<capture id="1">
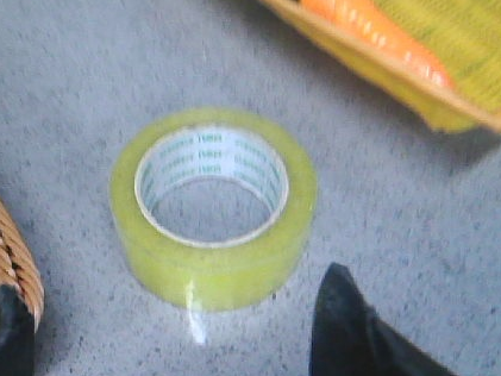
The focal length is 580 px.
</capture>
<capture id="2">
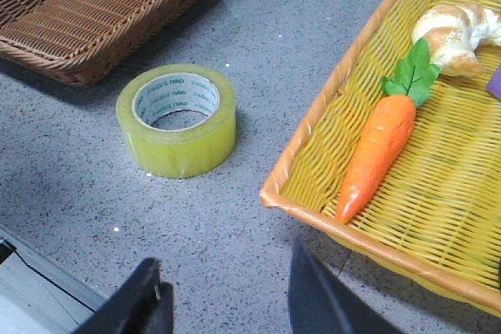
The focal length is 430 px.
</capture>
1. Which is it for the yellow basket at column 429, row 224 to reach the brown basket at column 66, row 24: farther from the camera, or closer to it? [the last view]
farther
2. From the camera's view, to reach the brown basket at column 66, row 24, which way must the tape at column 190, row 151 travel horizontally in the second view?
left
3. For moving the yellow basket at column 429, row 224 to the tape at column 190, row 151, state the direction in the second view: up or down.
up
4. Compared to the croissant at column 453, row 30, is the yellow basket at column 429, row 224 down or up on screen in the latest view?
down
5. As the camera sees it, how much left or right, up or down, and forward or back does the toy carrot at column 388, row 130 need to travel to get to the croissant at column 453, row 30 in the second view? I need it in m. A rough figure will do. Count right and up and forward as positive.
0.08, 0.10, 0.05
